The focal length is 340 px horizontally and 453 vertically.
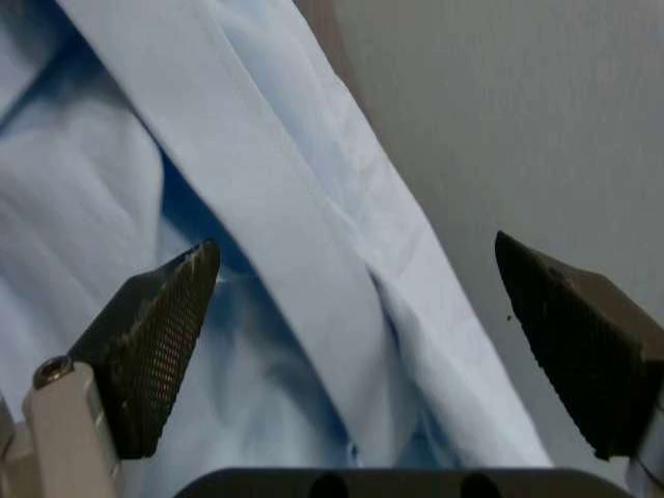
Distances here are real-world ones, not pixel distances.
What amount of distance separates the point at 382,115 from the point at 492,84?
15.8 centimetres

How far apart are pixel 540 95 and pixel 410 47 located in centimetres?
18.4

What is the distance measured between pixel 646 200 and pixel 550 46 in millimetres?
169

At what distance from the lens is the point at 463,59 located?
45.7cm

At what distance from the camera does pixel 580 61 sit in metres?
0.39

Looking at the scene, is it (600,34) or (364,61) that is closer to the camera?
(600,34)

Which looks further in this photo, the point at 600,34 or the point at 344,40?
the point at 344,40

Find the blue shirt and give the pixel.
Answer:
(259, 260)

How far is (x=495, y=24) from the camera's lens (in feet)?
1.42

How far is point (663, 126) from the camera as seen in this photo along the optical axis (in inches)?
13.85

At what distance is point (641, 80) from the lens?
0.36 m

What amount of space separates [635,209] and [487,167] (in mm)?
158

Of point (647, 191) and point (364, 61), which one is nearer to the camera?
point (647, 191)

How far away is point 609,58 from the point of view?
0.37 metres

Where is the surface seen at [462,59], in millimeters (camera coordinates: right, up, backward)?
(182, 197, -457)

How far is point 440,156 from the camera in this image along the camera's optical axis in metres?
0.48

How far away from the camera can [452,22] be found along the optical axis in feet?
1.51

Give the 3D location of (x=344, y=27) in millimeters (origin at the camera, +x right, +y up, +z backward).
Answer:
(26, 277, -552)
